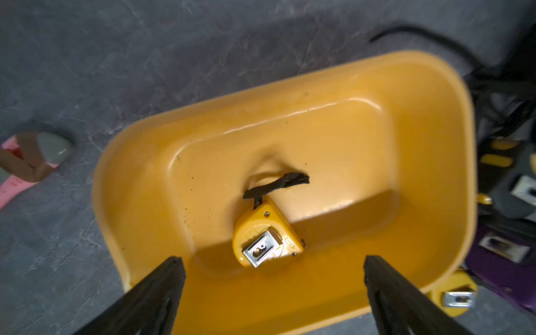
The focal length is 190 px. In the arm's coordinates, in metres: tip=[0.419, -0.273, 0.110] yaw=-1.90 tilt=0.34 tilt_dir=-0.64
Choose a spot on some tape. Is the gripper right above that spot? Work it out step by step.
Tape: at (265, 237)
Going straight down, the gripper lands at: (260, 213)
Error right in the picture ≈ 0.005 m
Error up in the picture ≈ -0.020 m
Picture right, in the arm's axes = (cos(yaw), sin(yaw)) = (cos(-1.90), sin(-1.90)) = (-0.323, -0.946)
Picture up, in the arm's axes = (-sin(yaw), cos(yaw)) = (0.946, -0.323)
Move = error right × picture right + error up × picture up = 0.005 × (-0.323, -0.946) + (-0.020) × (0.946, -0.323) = (-0.021, 0.002) m
Target = tip + move = (0.419, -0.273) + (-0.021, 0.002) = (0.398, -0.271) m
Distance to move = √((-0.021)² + 0.002²) = 0.021 m
Lined up (within 0.02 m)? 0.021 ≥ 0.02, so no
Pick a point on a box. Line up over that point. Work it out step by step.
Box: at (420, 145)
Going straight down, the gripper lands at: (260, 213)
Error right in the picture ≈ 0.141 m
Error up in the picture ≈ 0.054 m
Picture right, in the arm's axes = (cos(yaw), sin(yaw)) = (cos(-1.90), sin(-1.90)) = (-0.323, -0.946)
Picture up, in the arm's axes = (-sin(yaw), cos(yaw)) = (0.946, -0.323)
Move = error right × picture right + error up × picture up = 0.141 × (-0.323, -0.946) + 0.054 × (0.946, -0.323) = (0.006, -0.151) m
Target = tip + move = (0.419, -0.273) + (0.006, -0.151) = (0.425, -0.424) m
Distance to move = √(0.006² + (-0.151)²) = 0.151 m
Lined up before moving (within 0.02 m)? 0.151 ≥ 0.02, so no
